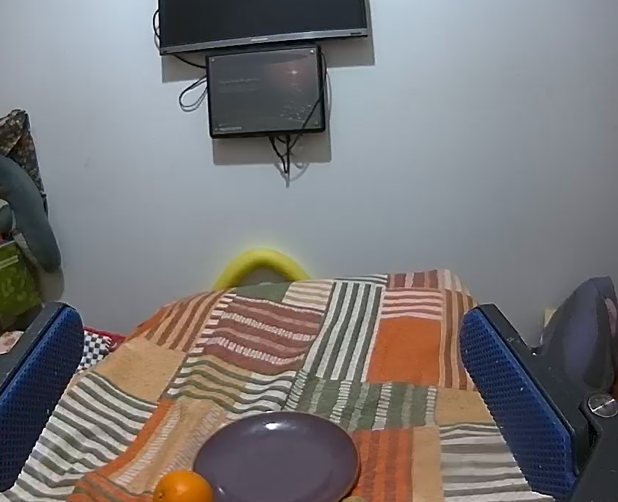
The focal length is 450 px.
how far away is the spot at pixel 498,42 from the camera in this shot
1.37 metres
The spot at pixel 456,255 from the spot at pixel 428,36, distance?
0.78 metres
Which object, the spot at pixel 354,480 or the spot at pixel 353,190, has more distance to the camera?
the spot at pixel 353,190
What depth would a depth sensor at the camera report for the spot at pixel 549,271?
1.57 metres
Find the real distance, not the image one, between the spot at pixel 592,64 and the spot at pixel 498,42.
0.42 metres
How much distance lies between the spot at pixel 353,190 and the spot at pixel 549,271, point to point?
0.83 metres
